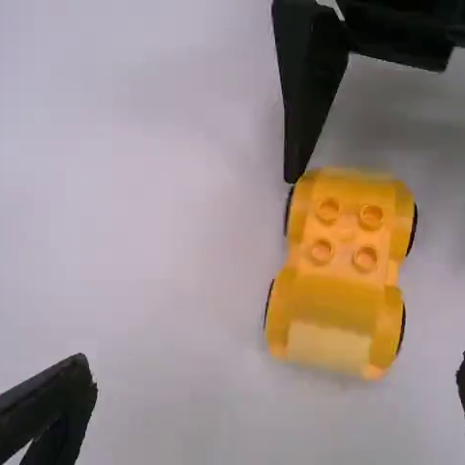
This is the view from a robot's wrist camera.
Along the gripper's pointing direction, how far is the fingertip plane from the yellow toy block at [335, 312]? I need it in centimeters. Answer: 5.0cm.
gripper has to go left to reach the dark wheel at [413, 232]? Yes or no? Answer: No
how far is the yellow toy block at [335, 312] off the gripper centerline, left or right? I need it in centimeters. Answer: Close to 2.3cm right.
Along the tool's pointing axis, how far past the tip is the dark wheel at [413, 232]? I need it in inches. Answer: Roughly 3.3in ahead of the tips.
